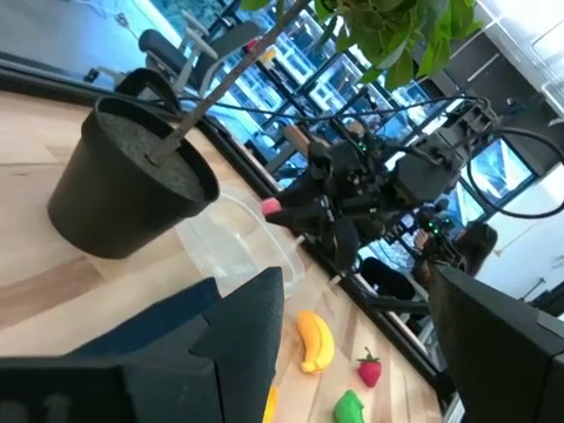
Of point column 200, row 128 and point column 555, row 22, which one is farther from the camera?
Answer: point column 555, row 22
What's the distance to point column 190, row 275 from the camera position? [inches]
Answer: 16
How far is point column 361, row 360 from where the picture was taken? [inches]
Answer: 22
